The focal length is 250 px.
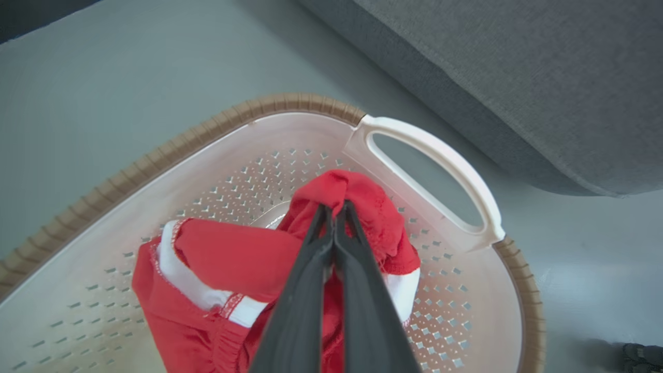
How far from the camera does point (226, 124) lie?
0.453 ft

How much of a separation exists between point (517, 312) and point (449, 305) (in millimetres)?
51

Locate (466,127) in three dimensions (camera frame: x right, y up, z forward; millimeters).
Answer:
(154, 79, 282)

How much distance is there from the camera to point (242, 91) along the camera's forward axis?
30.1cm

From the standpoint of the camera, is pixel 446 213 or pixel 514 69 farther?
pixel 514 69

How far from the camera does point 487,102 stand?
235mm

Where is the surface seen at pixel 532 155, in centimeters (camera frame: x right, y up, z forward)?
(20.2, 4.1, 24.5)

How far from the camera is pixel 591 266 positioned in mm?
343

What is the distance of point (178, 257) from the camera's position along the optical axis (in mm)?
124

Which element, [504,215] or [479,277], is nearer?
[479,277]

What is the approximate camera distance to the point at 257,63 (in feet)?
1.043

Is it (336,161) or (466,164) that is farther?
(336,161)

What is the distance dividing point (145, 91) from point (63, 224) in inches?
9.11

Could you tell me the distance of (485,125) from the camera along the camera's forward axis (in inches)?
10.24

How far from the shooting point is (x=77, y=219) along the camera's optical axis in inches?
4.20

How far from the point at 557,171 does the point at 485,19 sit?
16.0 centimetres

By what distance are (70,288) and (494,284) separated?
242 millimetres

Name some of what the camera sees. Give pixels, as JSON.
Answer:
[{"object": "basket", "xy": [429, 151]}]
